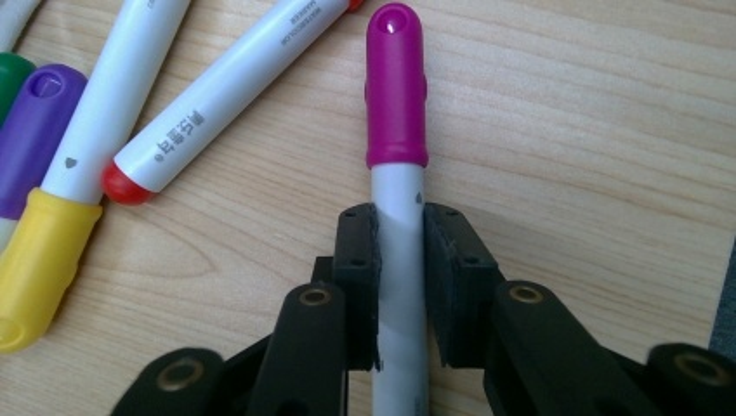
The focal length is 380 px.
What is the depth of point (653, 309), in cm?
10.7
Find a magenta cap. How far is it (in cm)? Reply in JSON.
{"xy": [394, 78], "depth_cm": 8.5}
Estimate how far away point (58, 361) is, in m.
0.116
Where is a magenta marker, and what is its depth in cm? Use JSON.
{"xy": [396, 158], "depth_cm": 8.5}
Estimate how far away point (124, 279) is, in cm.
11.8
